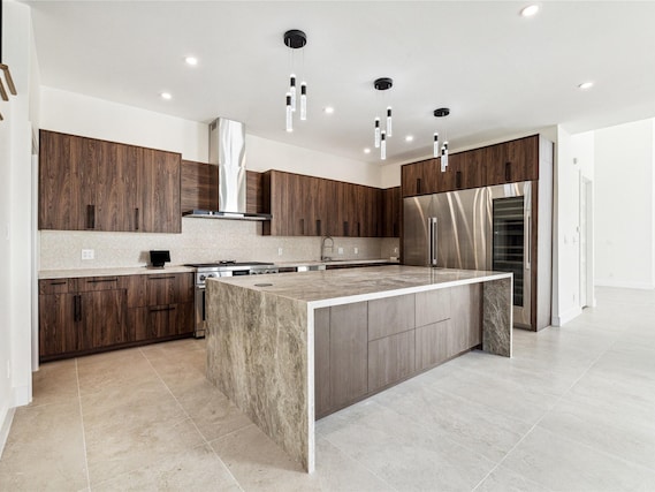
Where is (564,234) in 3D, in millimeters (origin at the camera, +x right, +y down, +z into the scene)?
(3341, -162, 4865)

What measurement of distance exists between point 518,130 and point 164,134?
4958mm

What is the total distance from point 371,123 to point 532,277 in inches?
115

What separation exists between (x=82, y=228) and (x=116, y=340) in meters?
1.24

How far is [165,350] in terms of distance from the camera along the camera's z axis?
3.48m

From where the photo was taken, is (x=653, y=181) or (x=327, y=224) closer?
(x=327, y=224)

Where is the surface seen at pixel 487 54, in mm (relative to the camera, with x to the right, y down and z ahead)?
(1364, -1639, 2919)

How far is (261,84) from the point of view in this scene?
3.42 meters

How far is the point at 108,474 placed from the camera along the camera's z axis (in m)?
1.62

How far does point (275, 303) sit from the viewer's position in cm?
188

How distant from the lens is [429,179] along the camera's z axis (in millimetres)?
5416

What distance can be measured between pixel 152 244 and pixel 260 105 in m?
2.19

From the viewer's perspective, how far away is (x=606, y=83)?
11.5 feet

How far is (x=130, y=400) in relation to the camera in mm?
2381

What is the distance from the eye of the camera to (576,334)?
4.29 meters

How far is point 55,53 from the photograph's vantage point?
2792mm

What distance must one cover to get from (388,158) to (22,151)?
220 inches

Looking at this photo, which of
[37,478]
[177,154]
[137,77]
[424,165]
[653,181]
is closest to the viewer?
[37,478]

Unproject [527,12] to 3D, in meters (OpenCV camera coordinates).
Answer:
(1.38, -1.62, 2.38)

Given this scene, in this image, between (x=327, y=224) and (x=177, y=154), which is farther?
(x=327, y=224)

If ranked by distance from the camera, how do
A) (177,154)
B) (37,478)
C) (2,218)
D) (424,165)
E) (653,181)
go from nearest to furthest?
1. (37,478)
2. (2,218)
3. (177,154)
4. (424,165)
5. (653,181)

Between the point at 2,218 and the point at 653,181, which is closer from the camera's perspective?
the point at 2,218

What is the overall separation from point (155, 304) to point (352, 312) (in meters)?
2.50
